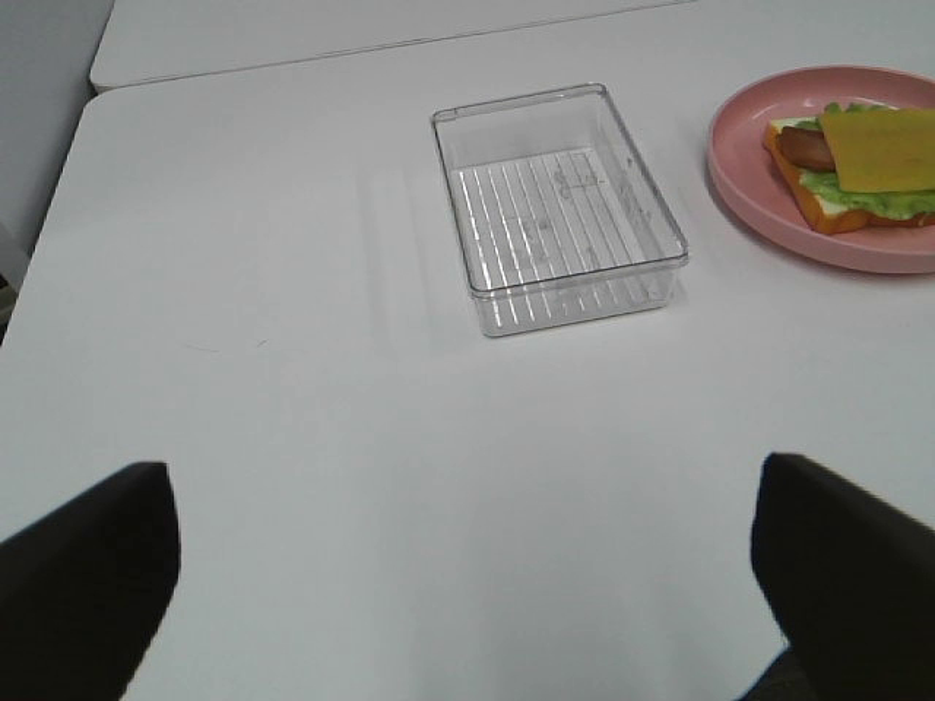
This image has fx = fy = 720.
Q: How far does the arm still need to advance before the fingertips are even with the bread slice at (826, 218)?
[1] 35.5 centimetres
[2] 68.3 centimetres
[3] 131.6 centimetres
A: 1
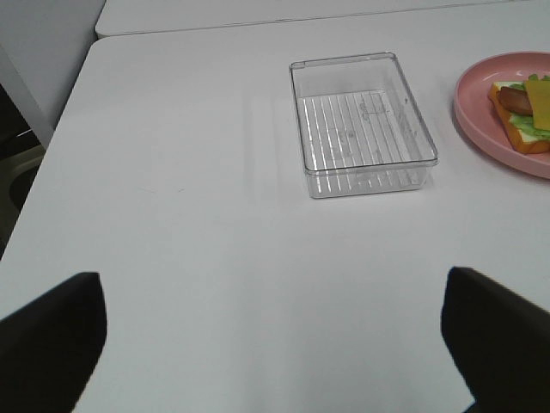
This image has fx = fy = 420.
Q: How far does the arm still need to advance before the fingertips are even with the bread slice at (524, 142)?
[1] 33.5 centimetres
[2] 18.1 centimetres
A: 1
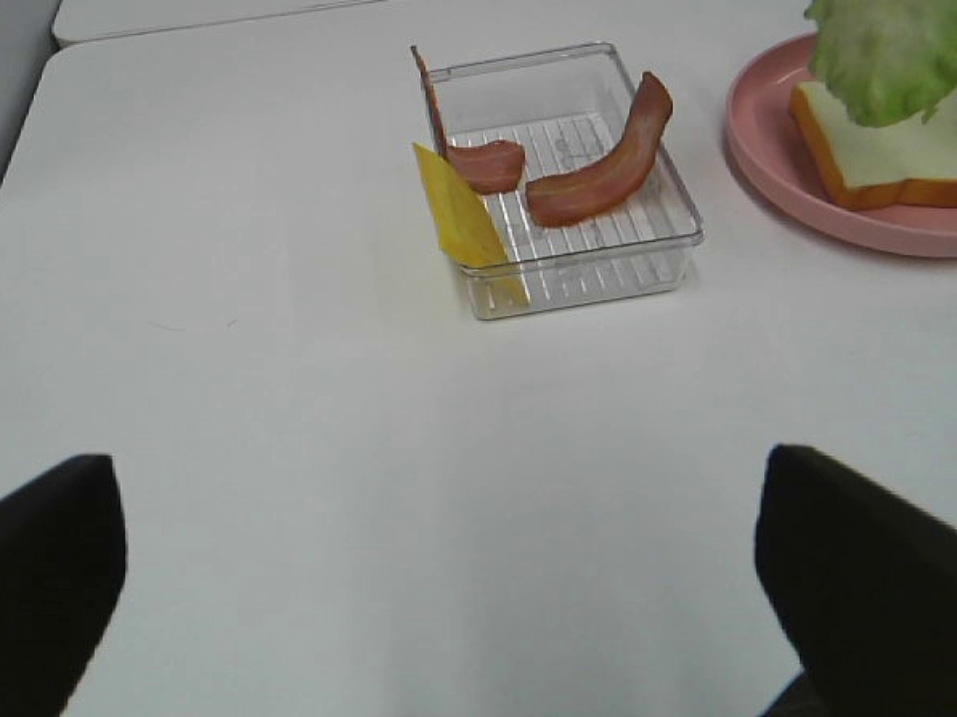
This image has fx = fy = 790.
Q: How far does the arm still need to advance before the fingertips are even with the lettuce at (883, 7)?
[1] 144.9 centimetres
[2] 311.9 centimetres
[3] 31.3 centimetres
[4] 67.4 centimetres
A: 3
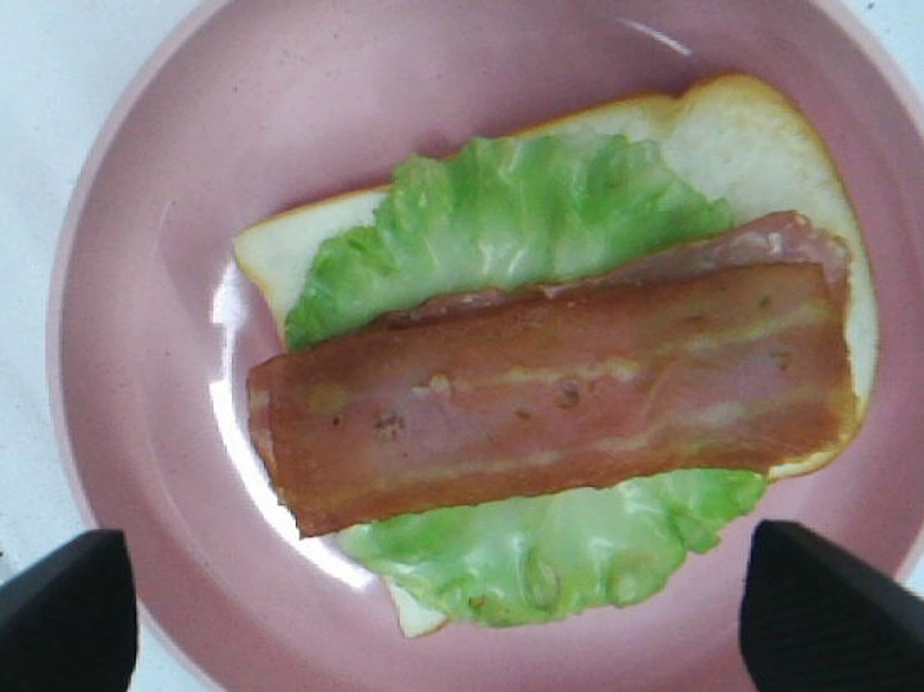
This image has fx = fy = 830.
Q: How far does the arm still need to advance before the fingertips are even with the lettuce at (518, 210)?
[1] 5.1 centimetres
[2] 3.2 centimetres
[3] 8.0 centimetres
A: 3
